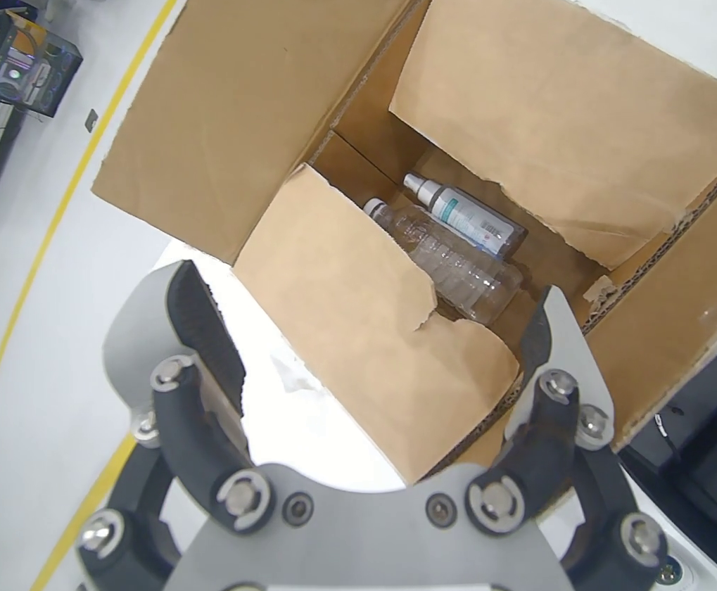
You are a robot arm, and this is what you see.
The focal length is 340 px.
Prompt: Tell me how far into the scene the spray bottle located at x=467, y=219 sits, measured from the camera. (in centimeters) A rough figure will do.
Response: Approximately 33 centimeters.

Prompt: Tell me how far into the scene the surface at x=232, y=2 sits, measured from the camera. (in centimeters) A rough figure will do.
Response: Approximately 21 centimeters.

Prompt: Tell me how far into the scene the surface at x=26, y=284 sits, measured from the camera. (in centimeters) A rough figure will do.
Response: Approximately 208 centimeters.

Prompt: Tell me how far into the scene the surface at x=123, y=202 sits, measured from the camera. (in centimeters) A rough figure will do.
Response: Approximately 26 centimeters.

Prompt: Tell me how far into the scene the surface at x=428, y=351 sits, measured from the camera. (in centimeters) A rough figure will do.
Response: Approximately 22 centimeters.

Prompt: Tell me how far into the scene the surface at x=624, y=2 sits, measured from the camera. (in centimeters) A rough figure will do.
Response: Approximately 29 centimeters.

